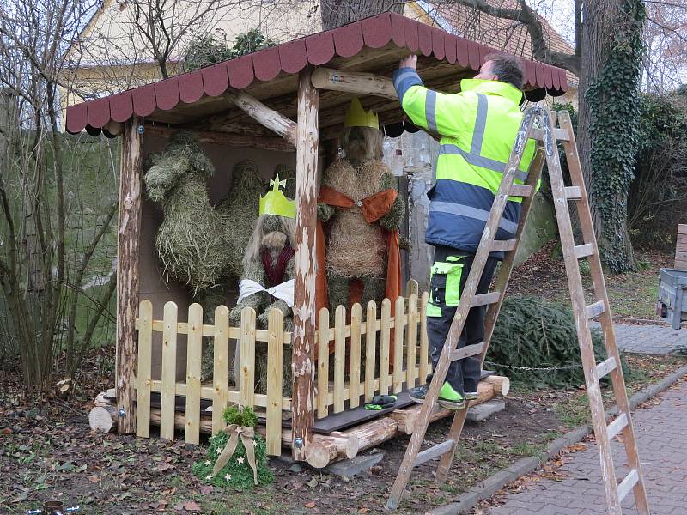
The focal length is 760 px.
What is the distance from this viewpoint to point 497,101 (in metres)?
3.99

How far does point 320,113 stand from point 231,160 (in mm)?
806

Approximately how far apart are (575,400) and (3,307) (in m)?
5.09

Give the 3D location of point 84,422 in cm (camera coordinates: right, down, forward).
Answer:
(-185, 118, 542)

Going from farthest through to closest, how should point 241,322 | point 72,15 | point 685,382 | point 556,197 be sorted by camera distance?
point 685,382
point 72,15
point 241,322
point 556,197

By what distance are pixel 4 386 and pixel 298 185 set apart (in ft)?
10.2

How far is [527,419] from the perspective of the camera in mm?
5965

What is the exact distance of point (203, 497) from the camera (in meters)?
4.02

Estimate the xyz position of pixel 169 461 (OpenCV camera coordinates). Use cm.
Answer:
(-105, 123, 457)

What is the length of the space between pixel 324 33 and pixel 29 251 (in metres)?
3.24

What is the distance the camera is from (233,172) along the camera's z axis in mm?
5805

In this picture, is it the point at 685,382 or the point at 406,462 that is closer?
the point at 406,462

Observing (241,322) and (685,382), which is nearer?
(241,322)

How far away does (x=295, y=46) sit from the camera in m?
4.18

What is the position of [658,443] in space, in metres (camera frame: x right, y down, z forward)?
(2.33, 1.37, 5.59)

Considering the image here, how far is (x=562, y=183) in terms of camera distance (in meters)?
3.80

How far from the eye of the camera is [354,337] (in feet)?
16.0

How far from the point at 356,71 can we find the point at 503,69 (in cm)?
97

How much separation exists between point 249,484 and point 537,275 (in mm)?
12079

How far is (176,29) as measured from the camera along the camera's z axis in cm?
962

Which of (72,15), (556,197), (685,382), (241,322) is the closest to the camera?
(556,197)

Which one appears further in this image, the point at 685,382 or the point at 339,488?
the point at 685,382

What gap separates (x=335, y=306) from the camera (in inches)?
218
